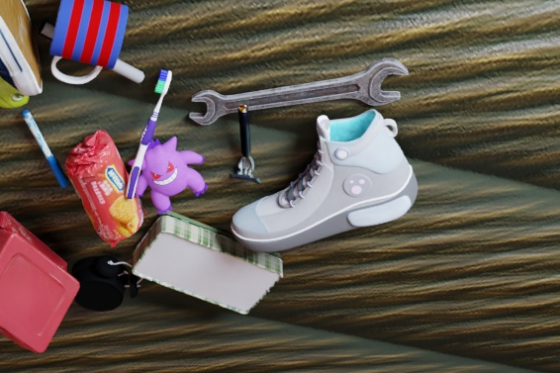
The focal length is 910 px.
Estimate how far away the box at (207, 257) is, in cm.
134.0
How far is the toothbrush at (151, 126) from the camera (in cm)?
115.7
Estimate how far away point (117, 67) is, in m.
1.094
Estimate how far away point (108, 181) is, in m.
1.180
